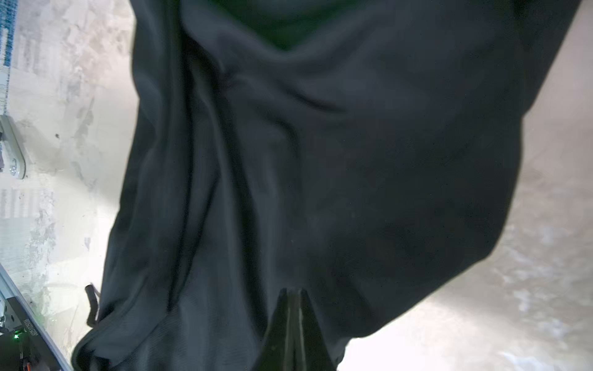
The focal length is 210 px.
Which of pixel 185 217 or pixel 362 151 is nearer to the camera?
pixel 362 151

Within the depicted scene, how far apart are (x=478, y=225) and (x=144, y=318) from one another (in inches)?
9.18

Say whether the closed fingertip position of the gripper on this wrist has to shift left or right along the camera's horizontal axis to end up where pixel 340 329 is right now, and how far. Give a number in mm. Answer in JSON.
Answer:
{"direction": "right", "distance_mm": 28}

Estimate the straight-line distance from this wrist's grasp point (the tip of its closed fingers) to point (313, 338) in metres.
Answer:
0.031

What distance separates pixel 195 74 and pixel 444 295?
0.660 ft

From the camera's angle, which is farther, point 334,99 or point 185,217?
point 185,217

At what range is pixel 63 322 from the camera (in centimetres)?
30.5

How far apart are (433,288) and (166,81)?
197 millimetres

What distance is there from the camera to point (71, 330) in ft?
0.967

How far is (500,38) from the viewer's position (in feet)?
0.309

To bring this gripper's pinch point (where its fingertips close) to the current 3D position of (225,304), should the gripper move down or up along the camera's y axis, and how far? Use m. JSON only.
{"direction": "down", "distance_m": 0.031}

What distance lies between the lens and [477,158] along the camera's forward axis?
10.3cm

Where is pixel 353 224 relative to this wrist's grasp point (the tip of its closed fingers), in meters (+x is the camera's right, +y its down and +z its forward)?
(0.035, -0.029, 0.027)

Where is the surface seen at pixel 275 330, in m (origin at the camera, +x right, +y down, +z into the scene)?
(-0.006, 0.045, 0.069)

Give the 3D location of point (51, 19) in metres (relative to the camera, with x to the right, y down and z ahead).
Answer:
(-0.384, -0.243, 0.328)

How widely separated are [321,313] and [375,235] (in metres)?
0.056

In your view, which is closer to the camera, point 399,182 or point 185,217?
point 399,182

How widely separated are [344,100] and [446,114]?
0.050m

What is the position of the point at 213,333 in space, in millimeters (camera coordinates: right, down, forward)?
(-58, 102, 152)

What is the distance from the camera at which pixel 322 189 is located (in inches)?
4.96

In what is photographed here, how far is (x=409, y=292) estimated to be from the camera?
0.375 ft

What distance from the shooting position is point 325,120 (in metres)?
0.124

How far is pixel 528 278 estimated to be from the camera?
100mm

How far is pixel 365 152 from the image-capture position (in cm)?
11.8

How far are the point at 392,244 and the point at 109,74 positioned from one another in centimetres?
35.2
